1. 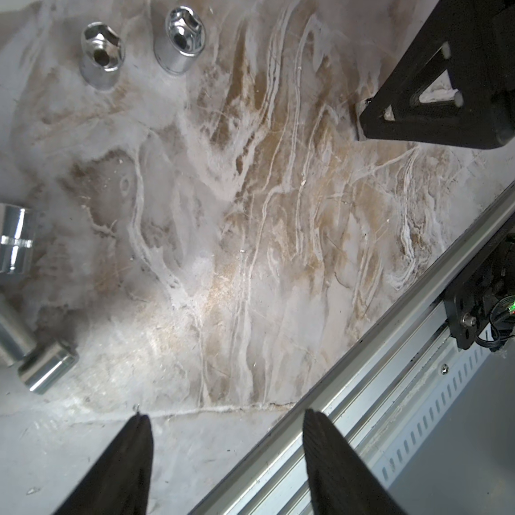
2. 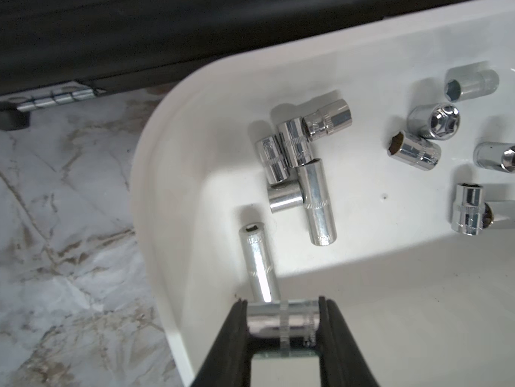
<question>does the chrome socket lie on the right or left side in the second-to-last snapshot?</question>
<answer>left</answer>
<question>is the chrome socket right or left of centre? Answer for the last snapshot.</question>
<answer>right</answer>
